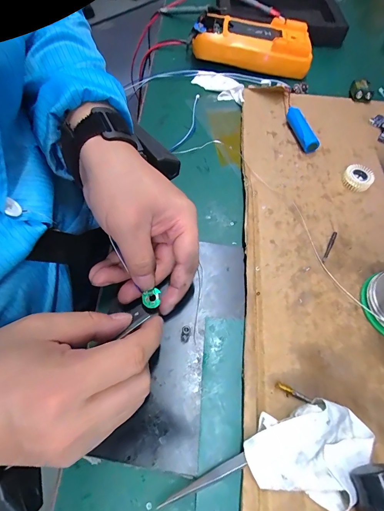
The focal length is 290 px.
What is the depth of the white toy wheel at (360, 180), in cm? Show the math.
Edges: (342, 178), (375, 178)
True size ~ 3.7 cm
Size in pixels = 375 - 342 = 33 px
Depth = focal length * true size / size in pixels = 290 * 3.7 / 33 = 32.5 cm
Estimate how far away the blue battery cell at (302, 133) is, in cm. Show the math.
Edges: (288, 108), (314, 151)
True size ~ 6.4 cm
Size in pixels = sqrt((314 - 288)**2 + (151 - 108)**2) = 50 px
Depth = focal length * true size / size in pixels = 290 * 6.4 / 50 = 37.1 cm
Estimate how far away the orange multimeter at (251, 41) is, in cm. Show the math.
Edges: (192, 31), (312, 53)
True size ~ 19.3 cm
Size in pixels = sqrt((312 - 192)**2 + (53 - 31)**2) = 122 px
Depth = focal length * true size / size in pixels = 290 * 19.3 / 122 = 45.9 cm
